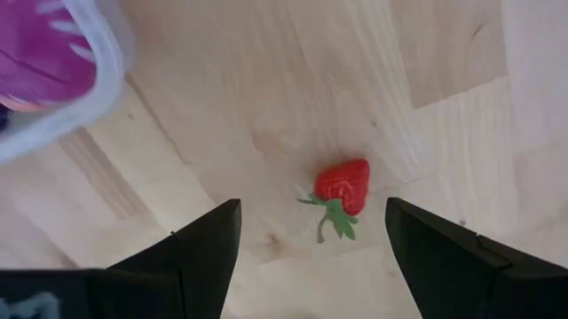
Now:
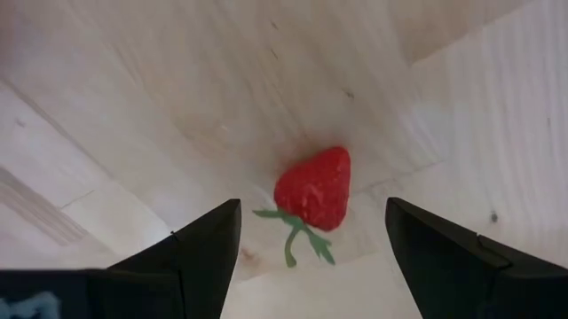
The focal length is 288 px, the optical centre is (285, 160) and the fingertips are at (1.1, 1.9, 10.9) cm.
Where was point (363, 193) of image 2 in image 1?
[373, 195]
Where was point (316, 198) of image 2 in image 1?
[349, 190]
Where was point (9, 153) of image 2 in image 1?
[113, 138]
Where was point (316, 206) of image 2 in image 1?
[348, 195]
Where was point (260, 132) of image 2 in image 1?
[309, 142]
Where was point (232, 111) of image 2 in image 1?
[292, 125]
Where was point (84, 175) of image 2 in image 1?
[164, 160]
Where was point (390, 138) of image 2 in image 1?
[396, 157]
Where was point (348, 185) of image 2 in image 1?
[367, 185]
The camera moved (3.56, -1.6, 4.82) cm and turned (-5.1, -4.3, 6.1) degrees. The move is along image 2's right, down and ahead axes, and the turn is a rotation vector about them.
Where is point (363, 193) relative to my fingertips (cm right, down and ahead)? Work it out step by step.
Same point in image 1: (373, 195)
Lens distortion: small
Corrected for the turn = (373, 195) rotated by (5.1, 4.3, -6.1) degrees = (399, 159)
Disparity in x = 399 - 363 = 36 px
Pixels from centre = 399 - 285 = 114 px
Depth = (focal length * move right - pixels from centre * move ahead) / disparity = (288 * 3.56 - 114 * 4.82) / 36 = (1025.28 - 549.48) / 36 = 475.8 / 36 = 13.2 cm
Right of the camera = (x - centre x) * depth / focal length = (363 - 285) * 13.2 / 288 = 3.6 cm
Down from the camera = (y - centre y) * depth / focal length = (193 - 160) * 13.2 / 288 = 1.5 cm
Offset = (right, down, depth) - fingertips = (3.6, 1.5, 13.2) - (1.1, 1.9, 10.9) = (2.5, -0.4, 2.3) cm
Would the fingertips close on that exact spot? no
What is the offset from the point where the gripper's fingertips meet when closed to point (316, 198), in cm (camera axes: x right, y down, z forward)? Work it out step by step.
Same point in image 1: (349, 190)
Lens distortion: small
Corrected for the turn = (349, 190) rotated by (5.1, 4.3, -6.1) degrees = (373, 156)
Disparity in x = 373 - 316 = 57 px
Pixels from centre = 373 - 285 = 88 px
Depth = (focal length * move right - pixels from centre * move ahead) / disparity = (288 * 3.56 - 88 * 4.82) / 57 = (1025.28 - 424.16) / 57 = 601.12 / 57 = 10.5 cm
Right of the camera = (x - centre x) * depth / focal length = (316 - 285) * 10.5 / 288 = 1.1 cm
Down from the camera = (y - centre y) * depth / focal length = (198 - 160) * 10.5 / 288 = 1.4 cm
Offset = (right, down, depth) - fingertips = (1.1, 1.4, 10.5) - (1.1, 1.9, 10.9) = (0.0, -0.5, -0.4) cm
Would the fingertips close on that exact spot? yes
